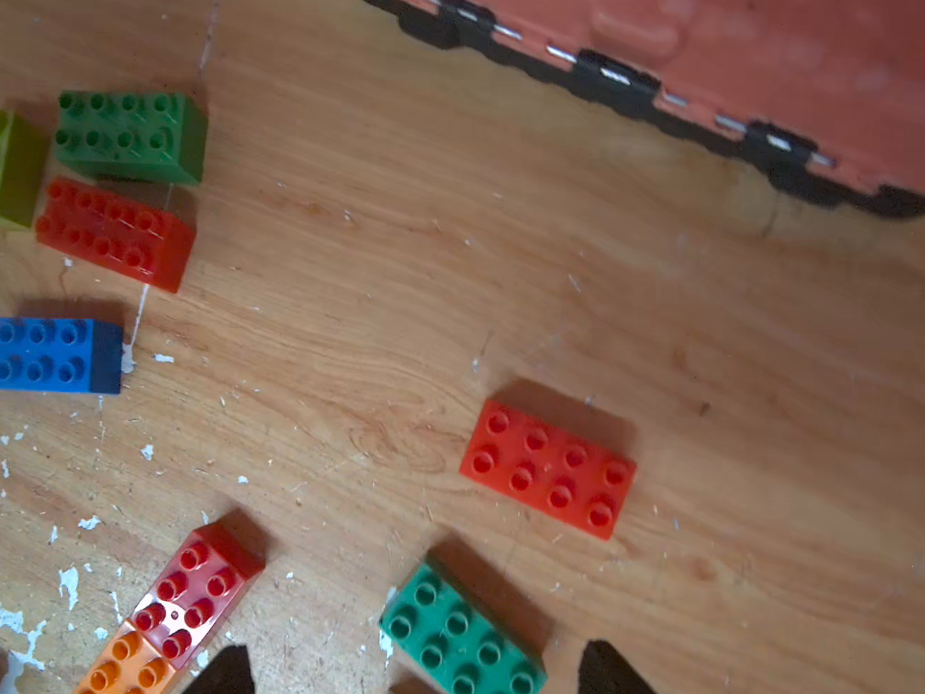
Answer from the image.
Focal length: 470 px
Suppose the orange brick at (129, 679) was the goal and the gripper had been traveling to the left as the camera sees it. Has it overshot or stopped short?
stopped short
An instruction says 'move ___ from the red lego brick at (559, 474) to reach the red-orange studded plastic brick at (199, 588)' in the camera's view. Which word would make it wrong, left or right?
right
Scanning the gripper left-to-right across the camera view, does it line up with the red-orange studded plastic brick at (199, 588) before or after crossing where it is now?
before
Seen from the camera, does reaching the dark green brick at (489, 673) from its left put the hand between the orange brick at (129, 679) and the dark green brick at (489, 673)?
yes
Seen from the wrist camera, if the gripper carried a box over to the red lego brick at (559, 474), which way would the gripper move, right or left?
right
